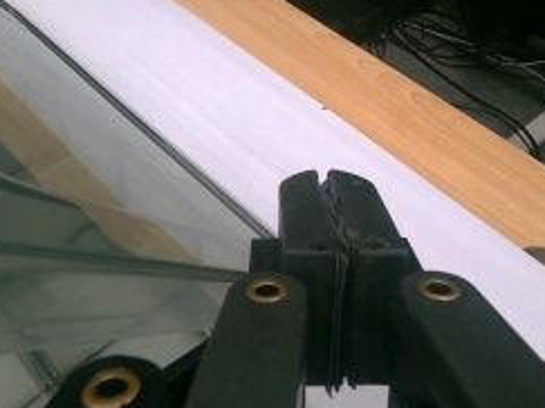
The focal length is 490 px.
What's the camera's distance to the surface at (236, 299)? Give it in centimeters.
7.1
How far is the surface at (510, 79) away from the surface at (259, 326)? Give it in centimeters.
175.9
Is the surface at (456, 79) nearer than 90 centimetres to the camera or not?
No.
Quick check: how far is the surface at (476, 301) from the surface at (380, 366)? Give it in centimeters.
2.1
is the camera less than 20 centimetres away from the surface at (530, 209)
No.
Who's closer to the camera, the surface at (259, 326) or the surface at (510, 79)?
surface at (259, 326)
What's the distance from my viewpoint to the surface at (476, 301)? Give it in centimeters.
7.0
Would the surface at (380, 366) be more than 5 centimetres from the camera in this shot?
Yes.
